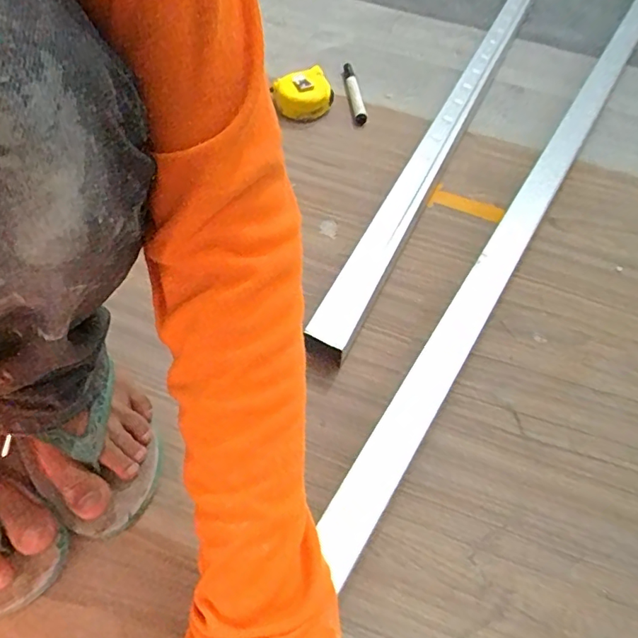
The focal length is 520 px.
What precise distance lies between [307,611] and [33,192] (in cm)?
27.1

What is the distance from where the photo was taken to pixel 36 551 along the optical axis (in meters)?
0.399

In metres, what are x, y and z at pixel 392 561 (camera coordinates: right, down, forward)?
(0.063, 0.206, 0.439)

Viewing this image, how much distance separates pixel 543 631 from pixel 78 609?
1.214 ft

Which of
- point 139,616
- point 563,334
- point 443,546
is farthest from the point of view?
point 563,334

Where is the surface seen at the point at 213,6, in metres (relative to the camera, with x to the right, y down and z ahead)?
(-0.044, -0.131, 0.216)

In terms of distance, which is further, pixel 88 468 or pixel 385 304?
pixel 385 304

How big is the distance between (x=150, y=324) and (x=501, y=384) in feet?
1.236

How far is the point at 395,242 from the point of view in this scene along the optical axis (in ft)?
1.972

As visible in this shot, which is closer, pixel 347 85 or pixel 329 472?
pixel 329 472

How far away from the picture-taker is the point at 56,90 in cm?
16.5

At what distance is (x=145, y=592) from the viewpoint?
0.416 metres

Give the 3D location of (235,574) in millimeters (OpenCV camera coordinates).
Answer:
(-48, 146, 296)

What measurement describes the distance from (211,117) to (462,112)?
60.7 centimetres

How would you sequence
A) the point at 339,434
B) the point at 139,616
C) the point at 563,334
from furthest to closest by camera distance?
the point at 563,334 > the point at 339,434 > the point at 139,616

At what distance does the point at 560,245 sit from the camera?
64.9cm

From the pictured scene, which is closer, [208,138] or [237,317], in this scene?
[208,138]

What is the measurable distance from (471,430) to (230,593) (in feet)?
0.965

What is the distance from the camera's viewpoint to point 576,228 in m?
0.665

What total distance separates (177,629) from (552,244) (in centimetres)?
57.7

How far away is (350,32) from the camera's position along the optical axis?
0.907 meters

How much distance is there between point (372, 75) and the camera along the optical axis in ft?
2.824

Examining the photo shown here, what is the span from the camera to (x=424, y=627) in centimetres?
41.3
